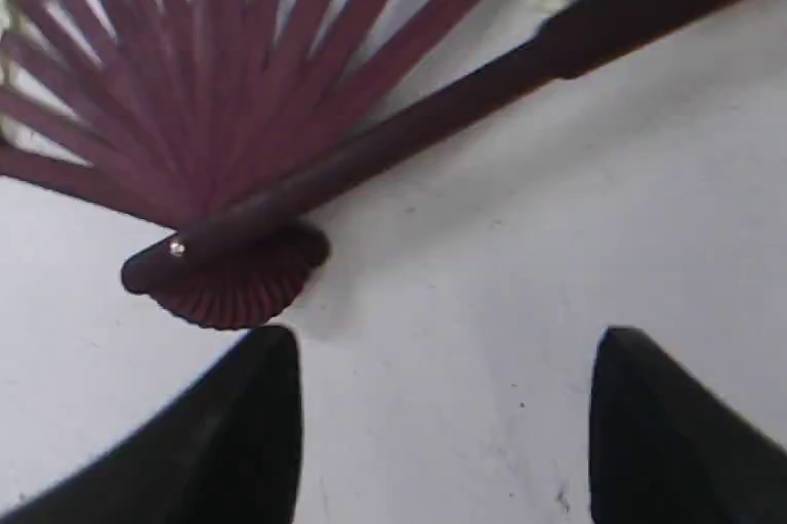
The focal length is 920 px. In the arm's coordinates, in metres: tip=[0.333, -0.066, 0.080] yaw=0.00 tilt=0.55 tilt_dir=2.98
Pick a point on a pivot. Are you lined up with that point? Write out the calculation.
Pivot: pixel (178, 249)
Going straight down, the gripper lands at: (652, 227)
Gap right in the image ≈ -0.113 m
Gap up in the image ≈ -0.019 m
Image right, in the arm's axes = (cos(yaw), sin(yaw)) = (cos(0.00), sin(0.00)) = (1.000, 0.000)
Image up, in the arm's axes = (-sin(yaw), cos(yaw)) = (0.000, 1.000)
Move = gap right × image right + gap up × image up = -0.113 × (1.000, 0.000) + (-0.019) × (0.000, 1.000) = (-0.113, -0.019) m
Goal = tip + move = (0.333, -0.066) + (-0.113, -0.019) = (0.220, -0.085) m
Length of the move = √((-0.113)² + (-0.019)²) = 0.115 m
Lined up (within 0.02 m)? 0.115 ≥ 0.02, so no
